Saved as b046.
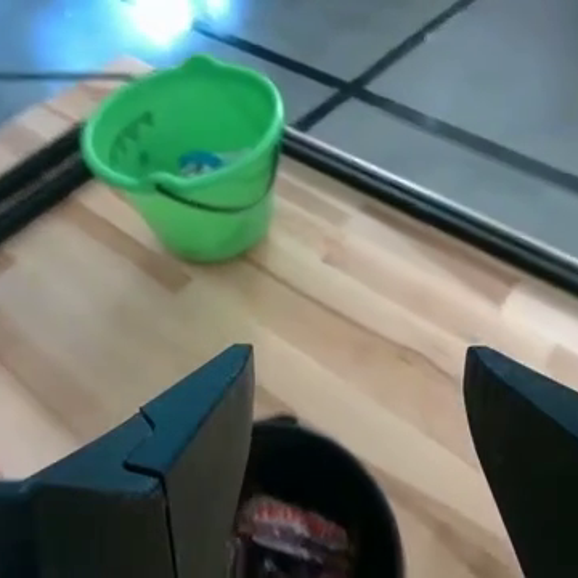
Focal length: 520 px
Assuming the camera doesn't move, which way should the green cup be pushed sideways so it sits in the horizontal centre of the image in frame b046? right
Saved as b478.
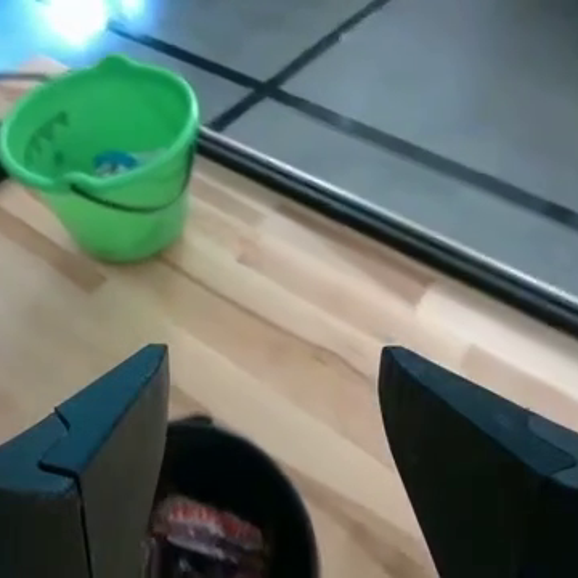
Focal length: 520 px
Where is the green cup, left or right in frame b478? left
